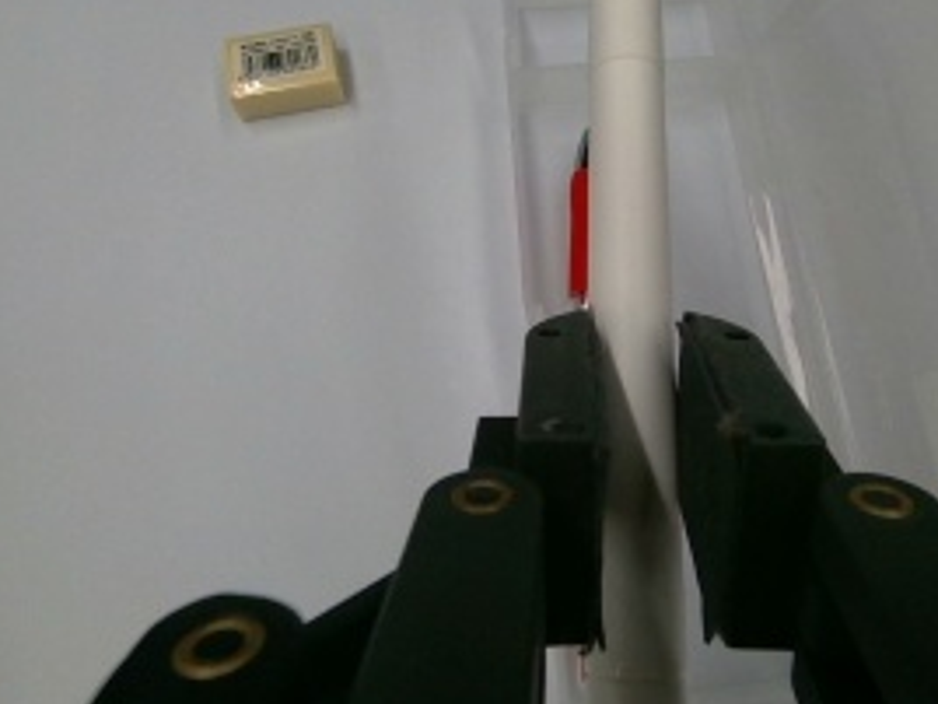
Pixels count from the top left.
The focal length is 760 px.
How far does the small cream eraser at (285,78) extend at its longest in cm? Just the number.
3.3
Give the 3D distance separating the slim white plastic pen at (635,688) and the small cream eraser at (285,78). I need it in cm. Just the number.
20.2
For this image, determine the depth of the slim white plastic pen at (635,688). I need it in cm. Just the number.
8.2
gripper aperture needed for the small cream eraser at (285,78) in cm? Just the number.
2.3
